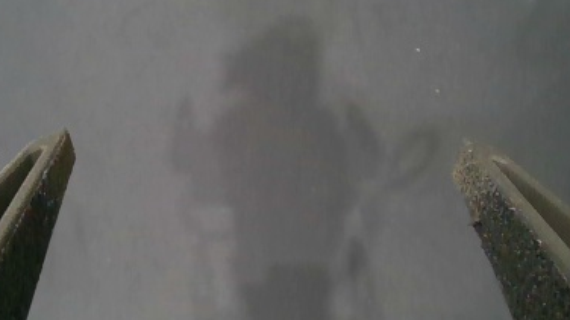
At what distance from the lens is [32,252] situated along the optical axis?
0.091 metres

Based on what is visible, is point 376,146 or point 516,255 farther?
point 376,146

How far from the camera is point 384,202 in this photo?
0.335 metres

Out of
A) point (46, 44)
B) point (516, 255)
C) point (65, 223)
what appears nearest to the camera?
point (516, 255)

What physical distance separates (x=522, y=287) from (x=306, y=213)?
237mm

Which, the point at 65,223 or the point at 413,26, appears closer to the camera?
the point at 413,26

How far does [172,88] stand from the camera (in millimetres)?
313

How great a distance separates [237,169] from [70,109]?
11.9 centimetres

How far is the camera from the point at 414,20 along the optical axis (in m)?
0.308

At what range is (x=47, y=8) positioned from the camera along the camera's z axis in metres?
0.298

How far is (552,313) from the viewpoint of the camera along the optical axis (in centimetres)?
9.1

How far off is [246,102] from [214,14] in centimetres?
5.8

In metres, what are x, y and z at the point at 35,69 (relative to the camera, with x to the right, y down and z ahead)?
(-0.165, -0.060, 0.307)

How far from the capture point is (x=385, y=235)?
1.117ft

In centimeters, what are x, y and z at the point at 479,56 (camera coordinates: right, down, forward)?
(11.6, -6.2, 31.4)

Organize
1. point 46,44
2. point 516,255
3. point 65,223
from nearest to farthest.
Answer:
point 516,255 < point 46,44 < point 65,223

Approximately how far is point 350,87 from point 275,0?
7.1 centimetres

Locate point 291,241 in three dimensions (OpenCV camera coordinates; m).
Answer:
(0.004, 0.056, 0.341)

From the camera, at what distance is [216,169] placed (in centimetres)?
32.7

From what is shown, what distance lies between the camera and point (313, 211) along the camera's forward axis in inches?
13.21

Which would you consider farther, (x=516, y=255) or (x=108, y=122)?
(x=108, y=122)

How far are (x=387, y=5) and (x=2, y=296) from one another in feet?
0.909

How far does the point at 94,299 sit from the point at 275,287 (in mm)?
134
